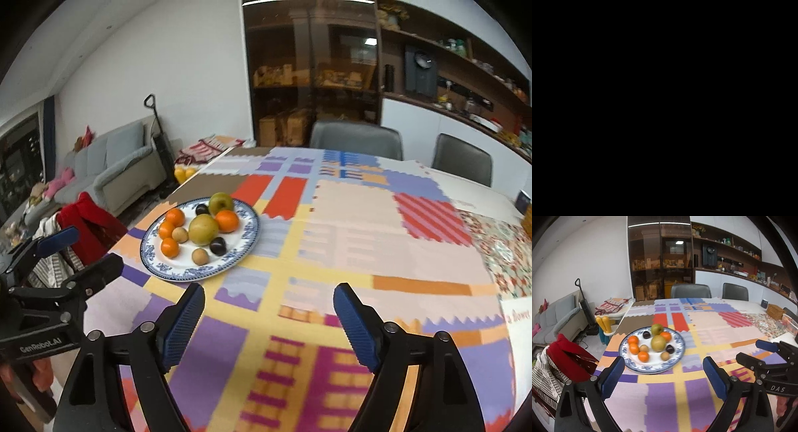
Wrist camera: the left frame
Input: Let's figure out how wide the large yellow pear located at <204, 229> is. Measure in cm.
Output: 4.9
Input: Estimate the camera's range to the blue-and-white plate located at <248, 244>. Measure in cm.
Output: 30.5
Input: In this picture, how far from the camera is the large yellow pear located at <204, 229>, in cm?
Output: 29.7
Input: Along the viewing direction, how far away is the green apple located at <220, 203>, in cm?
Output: 35.2
